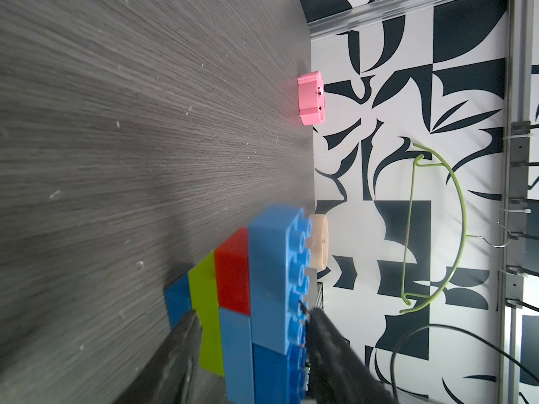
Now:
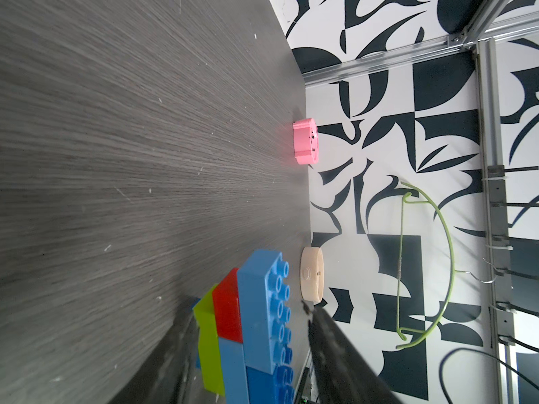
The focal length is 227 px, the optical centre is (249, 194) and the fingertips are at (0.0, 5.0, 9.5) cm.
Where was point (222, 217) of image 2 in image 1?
[218, 172]
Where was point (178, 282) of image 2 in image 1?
[165, 245]
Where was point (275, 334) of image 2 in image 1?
[292, 306]
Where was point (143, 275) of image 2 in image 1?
[115, 234]
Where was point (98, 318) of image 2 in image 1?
[49, 288]
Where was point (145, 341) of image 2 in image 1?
[124, 315]
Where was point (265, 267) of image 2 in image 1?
[285, 221]
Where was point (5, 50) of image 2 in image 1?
out of view
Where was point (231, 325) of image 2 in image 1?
[237, 293]
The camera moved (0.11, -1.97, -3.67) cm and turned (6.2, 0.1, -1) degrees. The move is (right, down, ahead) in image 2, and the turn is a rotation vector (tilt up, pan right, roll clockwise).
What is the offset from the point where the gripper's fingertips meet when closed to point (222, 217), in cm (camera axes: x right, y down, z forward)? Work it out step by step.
In image 1: (218, 172)
Lens distortion: small, but non-square pixels can throw off triangulation
Estimated depth ≈ 23.7 cm
Right of the camera = (x − centre x) × depth / focal length = (222 − 249) × 23.7 / 227 = -2.8 cm
Down from the camera = (y − centre y) × depth / focal length = (217 − 194) × 23.7 / 227 = 2.4 cm
Offset = (right, down, depth) − fingertips = (-2.8, 2.4, 23.7) − (0.0, 5.0, 9.5) = (-2.8, -2.6, 14.2) cm
Between the fingers? no
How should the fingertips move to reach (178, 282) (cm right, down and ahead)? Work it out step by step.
In image 1: (165, 245)
Lens distortion: small
Corrected for the turn = (165, 245) rotated by (-6.2, -0.1, 1) degrees = (161, 270)
Disparity in x = 161 − 178 = -17 px
Pixels from centre = 161 − 249 = -88 px
Depth = (focal length × move right − pixels from centre × move ahead) / disparity = (227 × 0.11 − (-88) × (-3.67)) / (-17) = (24.97 − 322.96) / (-17) = -297.99 / (-17) = 17.5 cm
Right of the camera ≈ -5.5 cm
Down from the camera ≈ 6.4 cm
Offset = (right, down, depth) − fingertips = (-5.5, 6.4, 17.5) − (0.0, 5.0, 9.5) = (-5.5, 1.4, 8.0) cm
Between the fingers? no
